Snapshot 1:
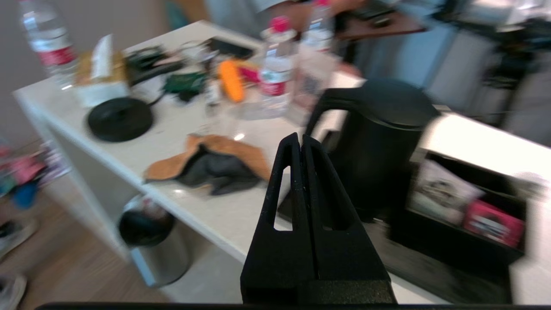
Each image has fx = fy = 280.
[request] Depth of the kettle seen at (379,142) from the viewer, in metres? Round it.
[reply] 0.38 meters
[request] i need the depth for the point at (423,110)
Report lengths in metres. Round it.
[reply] 0.37 meters
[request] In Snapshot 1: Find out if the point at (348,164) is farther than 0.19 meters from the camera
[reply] Yes
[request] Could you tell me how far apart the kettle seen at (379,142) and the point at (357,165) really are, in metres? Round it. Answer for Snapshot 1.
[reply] 0.06 meters
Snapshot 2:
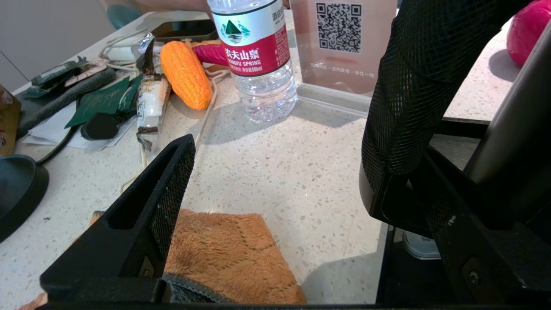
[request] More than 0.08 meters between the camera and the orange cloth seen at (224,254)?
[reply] Yes
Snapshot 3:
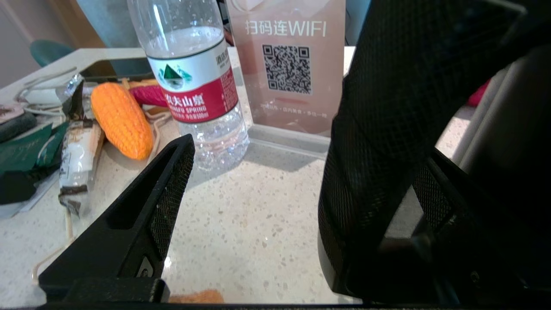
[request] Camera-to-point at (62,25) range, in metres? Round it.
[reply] 1.78 meters
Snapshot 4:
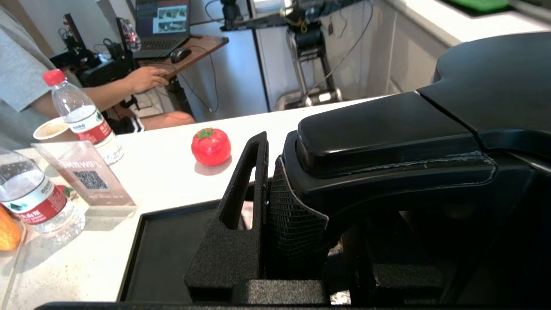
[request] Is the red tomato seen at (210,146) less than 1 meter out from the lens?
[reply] Yes
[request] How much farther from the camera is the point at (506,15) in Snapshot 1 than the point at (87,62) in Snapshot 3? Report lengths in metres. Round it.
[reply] 0.91 meters
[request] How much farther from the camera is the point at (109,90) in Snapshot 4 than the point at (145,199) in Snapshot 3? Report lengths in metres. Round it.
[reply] 0.84 meters
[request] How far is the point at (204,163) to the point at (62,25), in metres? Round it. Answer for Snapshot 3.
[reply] 2.17 meters
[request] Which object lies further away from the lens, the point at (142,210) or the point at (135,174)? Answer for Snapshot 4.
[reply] The point at (135,174)
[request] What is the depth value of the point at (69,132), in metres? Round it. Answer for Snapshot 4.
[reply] 0.57 meters
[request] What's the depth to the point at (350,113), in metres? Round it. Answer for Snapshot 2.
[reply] 0.29 meters
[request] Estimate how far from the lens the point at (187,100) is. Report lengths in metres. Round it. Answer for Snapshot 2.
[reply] 0.33 meters
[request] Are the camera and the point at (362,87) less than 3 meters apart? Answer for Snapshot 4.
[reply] Yes
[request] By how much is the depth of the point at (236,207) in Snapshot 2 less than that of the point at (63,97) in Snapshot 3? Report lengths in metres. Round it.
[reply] 0.15 meters
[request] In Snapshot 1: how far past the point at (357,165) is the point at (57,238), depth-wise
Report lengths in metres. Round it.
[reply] 0.98 meters
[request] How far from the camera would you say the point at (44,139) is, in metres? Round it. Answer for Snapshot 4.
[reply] 0.57 meters
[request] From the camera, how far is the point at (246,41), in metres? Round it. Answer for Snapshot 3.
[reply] 0.25 meters
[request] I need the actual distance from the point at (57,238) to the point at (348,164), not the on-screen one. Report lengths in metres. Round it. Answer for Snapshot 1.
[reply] 1.61 meters
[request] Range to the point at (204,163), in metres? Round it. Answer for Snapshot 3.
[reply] 0.27 meters
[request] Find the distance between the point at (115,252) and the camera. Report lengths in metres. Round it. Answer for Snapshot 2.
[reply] 0.07 meters
